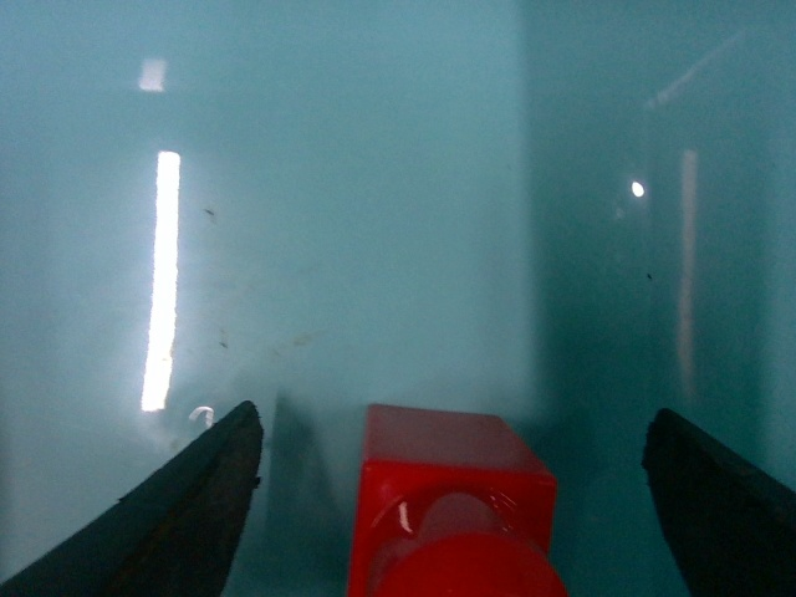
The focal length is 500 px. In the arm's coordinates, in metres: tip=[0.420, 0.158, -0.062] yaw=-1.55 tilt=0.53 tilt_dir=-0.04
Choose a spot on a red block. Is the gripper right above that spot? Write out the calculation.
Red block: at (449, 496)
Going straight down, the gripper lands at: (448, 424)
Gap right in the image ≈ -0.002 m
Gap up in the image ≈ -0.006 m
Image right, in the arm's axes = (cos(yaw), sin(yaw)) = (cos(-1.55), sin(-1.55)) = (0.021, -1.000)
Image up, in the arm's axes = (-sin(yaw), cos(yaw)) = (1.000, 0.021)
Move = gap right × image right + gap up × image up = -0.002 × (0.021, -1.000) + (-0.006) × (1.000, 0.021) = (-0.006, 0.002) m
Goal = tip + move = (0.420, 0.158) + (-0.006, 0.002) = (0.414, 0.160) m
Distance to move = √((-0.006)² + 0.002²) = 0.006 m
Lined up (within 0.02 m)? 0.006 < 0.02, so yes
